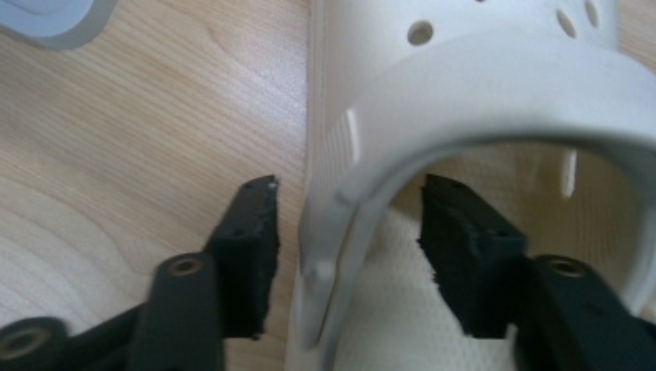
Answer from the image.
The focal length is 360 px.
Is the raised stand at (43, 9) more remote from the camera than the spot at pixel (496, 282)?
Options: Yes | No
Yes
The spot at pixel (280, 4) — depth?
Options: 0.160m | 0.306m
0.160m
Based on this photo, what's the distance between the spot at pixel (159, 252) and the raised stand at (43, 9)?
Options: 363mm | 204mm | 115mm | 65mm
115mm
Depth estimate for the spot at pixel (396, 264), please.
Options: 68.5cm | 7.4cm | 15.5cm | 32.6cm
15.5cm
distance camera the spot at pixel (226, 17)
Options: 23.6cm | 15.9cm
15.9cm
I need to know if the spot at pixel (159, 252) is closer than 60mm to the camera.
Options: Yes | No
No
